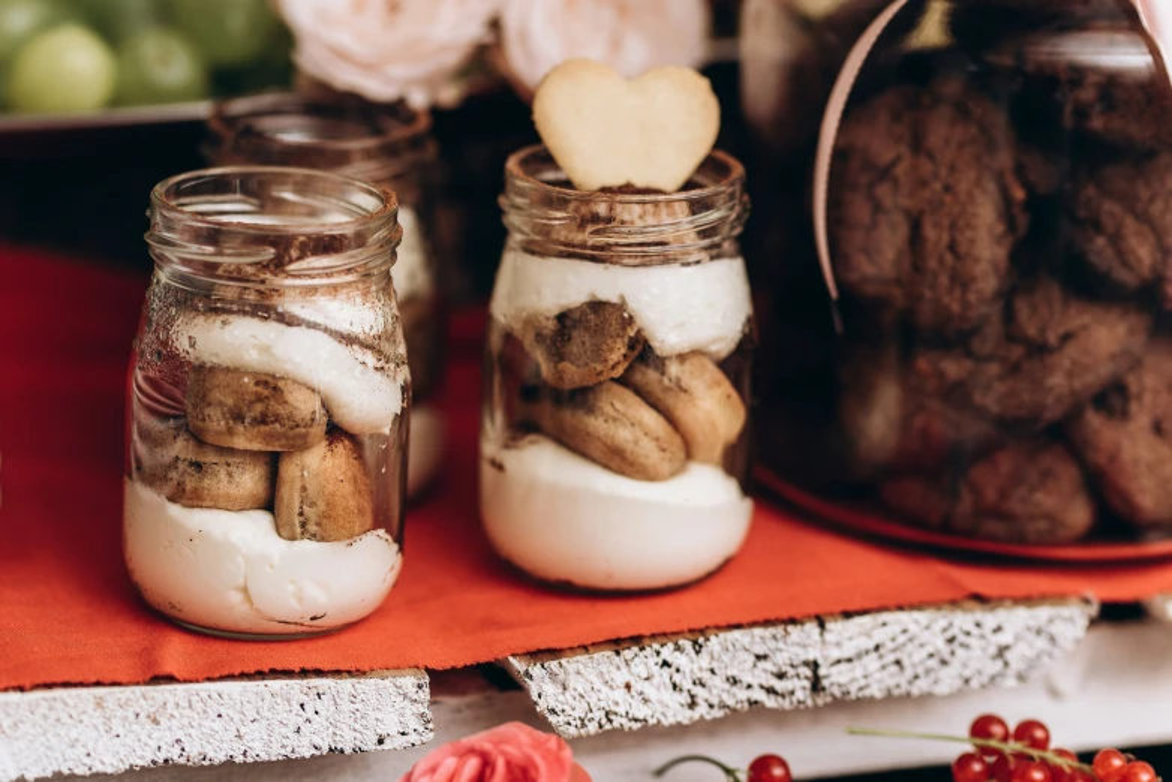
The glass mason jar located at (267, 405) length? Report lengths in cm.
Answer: 9.7
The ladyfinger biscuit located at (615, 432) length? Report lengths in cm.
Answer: 3.5
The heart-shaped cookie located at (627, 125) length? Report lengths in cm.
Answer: 4.1
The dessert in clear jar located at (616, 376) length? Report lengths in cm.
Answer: 11.7
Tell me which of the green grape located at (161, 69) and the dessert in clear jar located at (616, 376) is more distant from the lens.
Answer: green grape
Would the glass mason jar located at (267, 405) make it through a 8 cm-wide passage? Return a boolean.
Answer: true
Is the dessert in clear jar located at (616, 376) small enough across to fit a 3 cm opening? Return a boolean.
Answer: false
